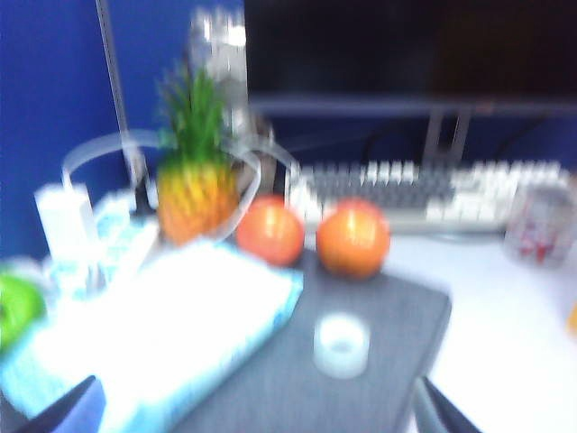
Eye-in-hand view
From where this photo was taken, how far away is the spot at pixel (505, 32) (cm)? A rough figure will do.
Close to 49 cm.
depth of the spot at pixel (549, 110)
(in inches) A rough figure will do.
Close to 21 in.
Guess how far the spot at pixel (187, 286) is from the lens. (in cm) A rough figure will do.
Roughly 36 cm from the viewpoint.
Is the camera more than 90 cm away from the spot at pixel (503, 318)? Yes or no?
No.
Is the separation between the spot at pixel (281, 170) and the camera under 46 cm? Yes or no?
No.
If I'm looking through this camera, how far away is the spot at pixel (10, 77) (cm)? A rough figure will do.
The spot at pixel (10, 77) sits about 41 cm away.
